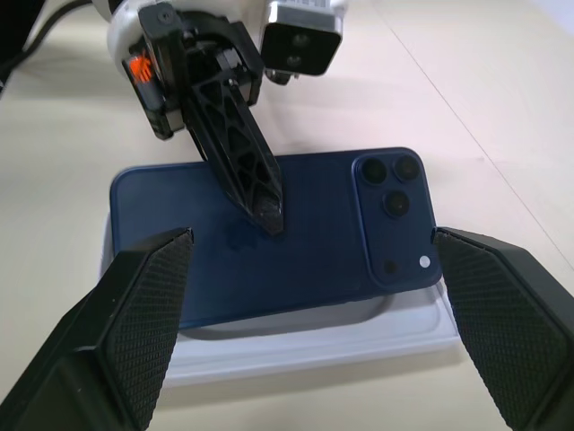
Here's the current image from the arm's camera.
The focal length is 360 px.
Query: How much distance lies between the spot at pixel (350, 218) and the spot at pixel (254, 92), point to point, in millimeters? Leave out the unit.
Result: 74
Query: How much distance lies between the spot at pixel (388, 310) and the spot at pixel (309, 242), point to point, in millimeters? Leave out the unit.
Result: 51
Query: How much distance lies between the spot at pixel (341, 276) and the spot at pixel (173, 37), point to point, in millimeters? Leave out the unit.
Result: 117
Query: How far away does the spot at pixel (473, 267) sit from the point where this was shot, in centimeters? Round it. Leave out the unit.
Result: 8
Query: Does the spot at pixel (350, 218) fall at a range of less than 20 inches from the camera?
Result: Yes.
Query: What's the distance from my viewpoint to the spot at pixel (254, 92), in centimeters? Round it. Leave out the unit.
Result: 16
